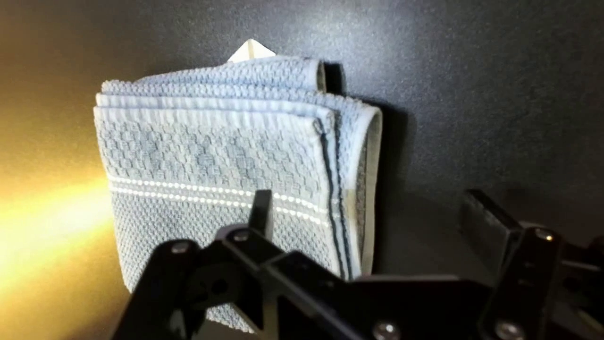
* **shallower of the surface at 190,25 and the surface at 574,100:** The surface at 574,100.
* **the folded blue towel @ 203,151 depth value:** 9.5 in.
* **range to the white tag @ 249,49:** 9.2 in.
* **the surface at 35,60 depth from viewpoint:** 14.1 in.
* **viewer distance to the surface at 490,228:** 5.4 in.
